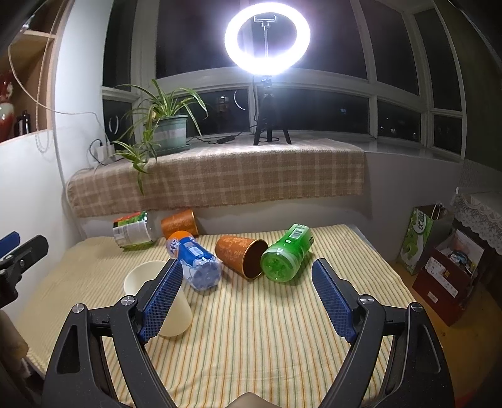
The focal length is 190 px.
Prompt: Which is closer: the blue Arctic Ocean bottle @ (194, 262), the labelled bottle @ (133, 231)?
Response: the blue Arctic Ocean bottle

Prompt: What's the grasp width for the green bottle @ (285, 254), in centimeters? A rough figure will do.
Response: 6 cm

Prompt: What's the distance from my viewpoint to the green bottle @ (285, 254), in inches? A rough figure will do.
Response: 11 in

